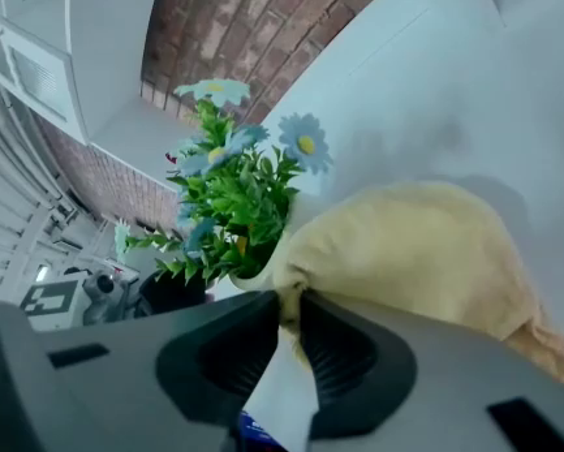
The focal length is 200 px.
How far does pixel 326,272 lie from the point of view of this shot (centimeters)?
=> 11.3 centimeters
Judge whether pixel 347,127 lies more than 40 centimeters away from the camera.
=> no
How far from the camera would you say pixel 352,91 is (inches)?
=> 12.7 inches
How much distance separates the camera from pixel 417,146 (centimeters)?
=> 18.9 centimeters
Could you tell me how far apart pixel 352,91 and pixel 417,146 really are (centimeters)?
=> 22.4 centimeters
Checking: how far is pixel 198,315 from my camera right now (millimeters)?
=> 76 millimeters
